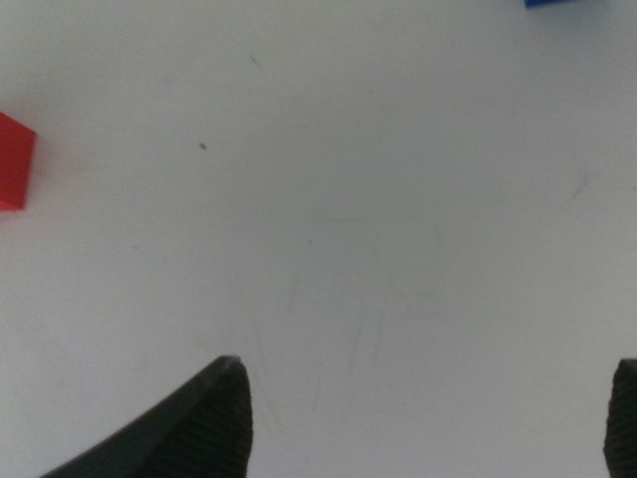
**To center the gripper on the red cube, go left or right?**
left

**Determine if the end effector, advanced 500 mm along its pointing direction, would still be short of the red cube.**
No

